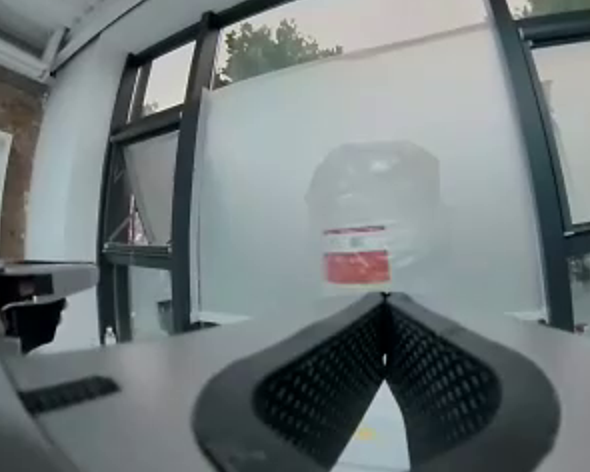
Q1. For this image, determine the depth of the bottle located at (373, 209).
A1. ~519 millimeters

Q2. Give me the range from the camera to the spot at (431, 87).
A2. ~1023 millimeters

Q3. How far is the bottle located at (373, 209) away from the spot at (145, 175)?
A3. ~1974 millimeters

Q4. What's the distance between the spot at (205, 303) and the spot at (289, 47)?
A4. ~1432 millimeters

Q5. Along the viewing direction, how far away is the spot at (557, 323)?
A5. ~765 millimeters

Q6. So which is further, the spot at (389, 45) or the spot at (289, 47)?
A6. the spot at (289, 47)

Q7. Find out if the spot at (205, 303) is farther than 700 millimeters from the camera
Yes or no?
A7. yes

Q8. Going by depth from the camera, is the spot at (559, 183) the nearer one relative to the spot at (145, 175)? Yes or no?
A8. yes

